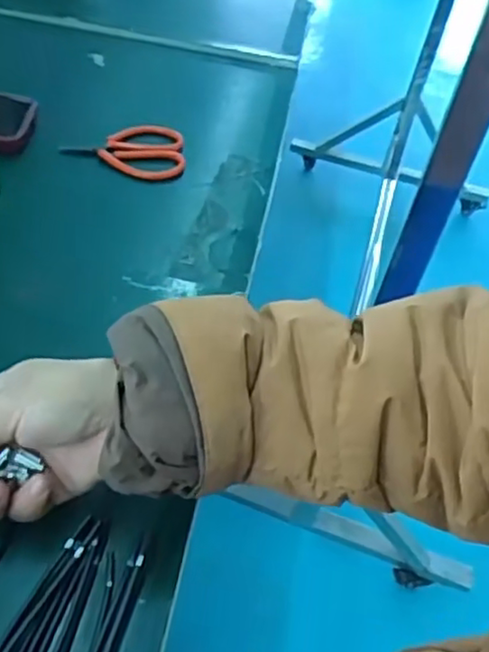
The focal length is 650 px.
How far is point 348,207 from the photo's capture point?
2001 mm

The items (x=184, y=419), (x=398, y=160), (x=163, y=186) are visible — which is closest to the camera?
(x=184, y=419)

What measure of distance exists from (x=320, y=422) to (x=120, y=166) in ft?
1.262

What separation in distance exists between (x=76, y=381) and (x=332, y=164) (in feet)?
5.622

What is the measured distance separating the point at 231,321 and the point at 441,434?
0.113 m

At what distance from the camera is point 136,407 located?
30.4 cm

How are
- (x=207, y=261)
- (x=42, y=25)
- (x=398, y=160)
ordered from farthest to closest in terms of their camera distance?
(x=398, y=160)
(x=42, y=25)
(x=207, y=261)

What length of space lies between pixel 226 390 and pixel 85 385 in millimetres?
73

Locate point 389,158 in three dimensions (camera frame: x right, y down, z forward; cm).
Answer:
(39.7, -46.2, 186.1)

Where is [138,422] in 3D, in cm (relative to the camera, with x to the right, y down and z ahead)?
(-5.0, 4.6, 30.4)

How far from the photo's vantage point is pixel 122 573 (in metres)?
0.350

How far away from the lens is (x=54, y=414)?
318 mm

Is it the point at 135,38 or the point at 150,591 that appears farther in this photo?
the point at 135,38

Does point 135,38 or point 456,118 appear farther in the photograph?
point 135,38

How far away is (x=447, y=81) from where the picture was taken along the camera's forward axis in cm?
239.8

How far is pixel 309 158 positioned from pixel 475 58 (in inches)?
55.16

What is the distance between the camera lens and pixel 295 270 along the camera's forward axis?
2.148 m

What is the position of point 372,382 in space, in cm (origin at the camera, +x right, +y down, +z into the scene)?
(5.9, 2.7, 30.9)

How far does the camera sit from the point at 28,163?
0.609 m

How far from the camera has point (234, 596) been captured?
3.484ft

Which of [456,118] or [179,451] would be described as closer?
[179,451]

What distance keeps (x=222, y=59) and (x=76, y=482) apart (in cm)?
59.3

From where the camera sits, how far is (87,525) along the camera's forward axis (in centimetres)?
35.8
